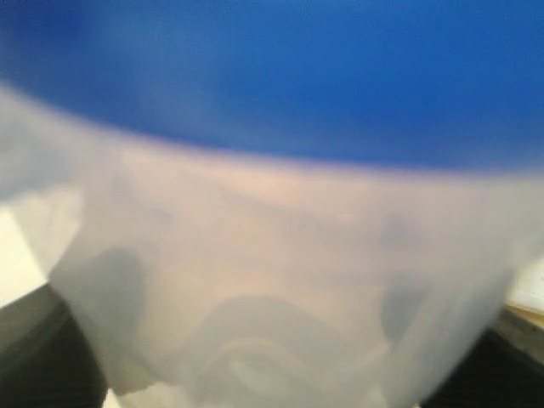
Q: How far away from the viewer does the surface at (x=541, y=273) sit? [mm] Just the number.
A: 222
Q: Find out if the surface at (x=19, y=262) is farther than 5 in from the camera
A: yes
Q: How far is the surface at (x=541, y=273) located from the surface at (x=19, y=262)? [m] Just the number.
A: 0.273
